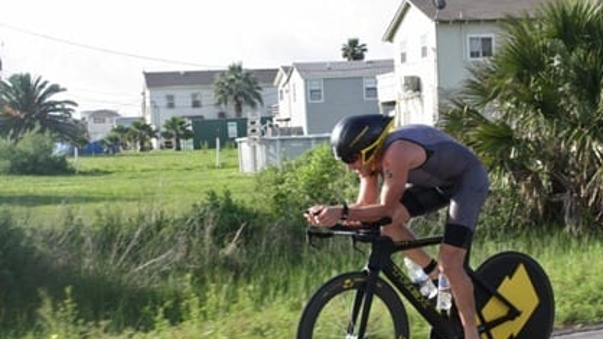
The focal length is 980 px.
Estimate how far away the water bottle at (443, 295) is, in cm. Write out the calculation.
Opposite edges: (443, 274), (442, 310)
Real span ≈ 21.9 cm
Apparent span = √((443 - 442)² + (310 - 274)²) = 36 px
Distance from the camera = focal length · real span / apparent span = 980 · 21.9 / 36 = 596.2 cm
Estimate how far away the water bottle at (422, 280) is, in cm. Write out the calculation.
Opposite edges: (403, 258), (434, 297)
Real span ≈ 30.2 cm
Apparent span = √((434 - 403)² + (297 - 258)²) = 50 px
Distance from the camera = focal length · real span / apparent span = 980 · 30.2 / 50 = 591.9 cm
